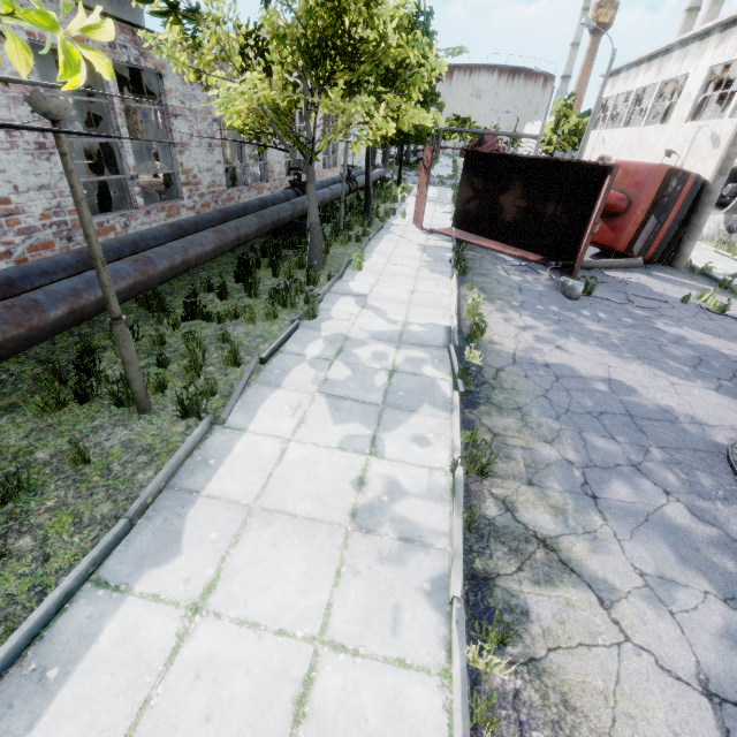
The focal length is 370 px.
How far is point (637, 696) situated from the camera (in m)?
2.67

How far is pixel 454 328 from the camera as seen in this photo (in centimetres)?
738

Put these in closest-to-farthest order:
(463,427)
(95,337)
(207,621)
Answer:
(207,621) → (463,427) → (95,337)

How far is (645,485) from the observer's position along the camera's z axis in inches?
174

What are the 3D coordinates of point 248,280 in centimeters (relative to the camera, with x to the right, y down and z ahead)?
(-271, -199, 831)

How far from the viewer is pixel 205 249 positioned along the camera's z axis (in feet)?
24.3

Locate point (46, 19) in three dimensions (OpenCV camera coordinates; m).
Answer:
(-1.20, -1.31, 1.38)

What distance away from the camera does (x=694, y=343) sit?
8.04 m

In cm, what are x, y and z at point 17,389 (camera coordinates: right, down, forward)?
(-474, 29, 498)

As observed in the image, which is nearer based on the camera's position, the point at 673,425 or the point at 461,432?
the point at 461,432

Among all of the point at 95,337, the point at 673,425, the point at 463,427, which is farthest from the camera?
the point at 95,337

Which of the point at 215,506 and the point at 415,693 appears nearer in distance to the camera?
the point at 415,693

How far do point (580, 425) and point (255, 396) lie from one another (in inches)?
185

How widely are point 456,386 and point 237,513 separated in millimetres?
3609

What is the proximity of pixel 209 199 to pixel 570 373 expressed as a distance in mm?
12436

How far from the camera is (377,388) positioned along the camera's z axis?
18.6 feet

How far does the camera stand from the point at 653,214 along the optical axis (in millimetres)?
13016

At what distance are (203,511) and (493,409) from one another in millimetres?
4008

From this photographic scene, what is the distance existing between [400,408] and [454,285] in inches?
217

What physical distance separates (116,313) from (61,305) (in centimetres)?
132

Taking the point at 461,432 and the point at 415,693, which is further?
the point at 461,432

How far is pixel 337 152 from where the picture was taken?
26281 mm

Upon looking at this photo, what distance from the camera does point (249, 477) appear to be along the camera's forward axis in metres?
4.05
